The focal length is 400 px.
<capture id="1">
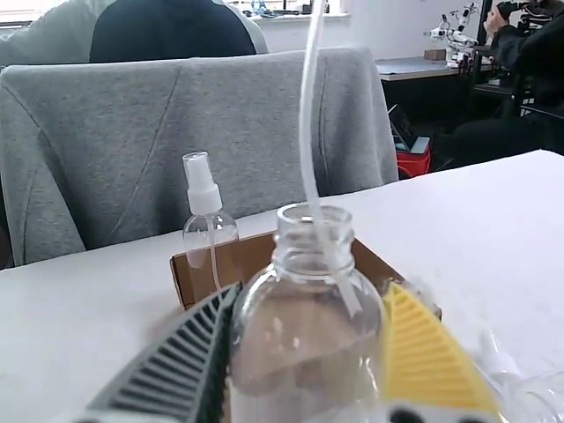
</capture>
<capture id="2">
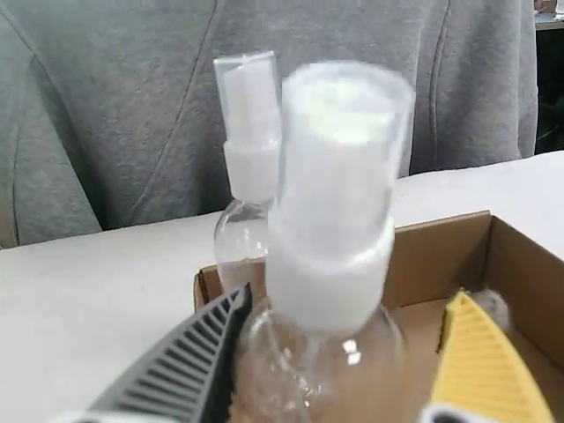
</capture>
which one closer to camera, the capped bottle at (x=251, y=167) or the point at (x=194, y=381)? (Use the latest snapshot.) Between the capped bottle at (x=251, y=167) and the point at (x=194, y=381), the lens is nearest to the point at (x=194, y=381).
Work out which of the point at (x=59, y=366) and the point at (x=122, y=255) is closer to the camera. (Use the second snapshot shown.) Of the point at (x=59, y=366) and the point at (x=122, y=255), the shallower in depth is the point at (x=59, y=366).
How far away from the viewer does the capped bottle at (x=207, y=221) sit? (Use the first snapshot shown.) The estimated depth of the capped bottle at (x=207, y=221) from the camera is 32.2 centimeters.
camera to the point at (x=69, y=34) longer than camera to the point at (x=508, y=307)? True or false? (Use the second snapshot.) True.
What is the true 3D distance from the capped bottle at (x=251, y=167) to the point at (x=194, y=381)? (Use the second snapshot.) Taking depth into account, the capped bottle at (x=251, y=167) and the point at (x=194, y=381) are 8.7 centimeters apart.
